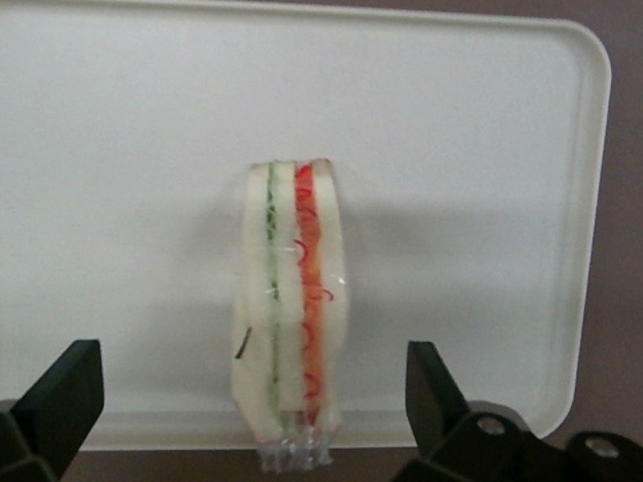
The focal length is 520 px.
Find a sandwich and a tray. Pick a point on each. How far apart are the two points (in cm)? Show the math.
Sandwich: at (291, 311), depth ≈ 24.8 cm
Tray: at (67, 191), depth ≈ 29.9 cm
Difference across the image ≈ 14.2 cm
Depth difference = 29.9 − 24.8 = 5.1 cm
Distance = √(difference across the image² + depth difference²) = √(14.2² + 5.1²) = 15.1 cm
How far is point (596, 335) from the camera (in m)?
0.338
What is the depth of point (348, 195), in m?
0.312
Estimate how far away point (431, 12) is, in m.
0.301
